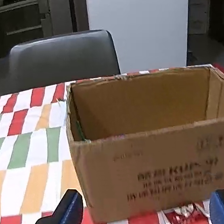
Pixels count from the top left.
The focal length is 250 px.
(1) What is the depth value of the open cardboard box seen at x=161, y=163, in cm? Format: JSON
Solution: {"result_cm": 26.6}
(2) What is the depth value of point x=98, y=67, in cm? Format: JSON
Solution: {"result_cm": 80.8}
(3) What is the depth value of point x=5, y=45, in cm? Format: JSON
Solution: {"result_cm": 320.2}
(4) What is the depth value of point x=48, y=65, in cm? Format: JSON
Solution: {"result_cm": 79.7}
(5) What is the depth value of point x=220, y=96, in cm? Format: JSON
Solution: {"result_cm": 36.1}
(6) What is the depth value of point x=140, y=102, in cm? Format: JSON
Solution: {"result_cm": 38.7}
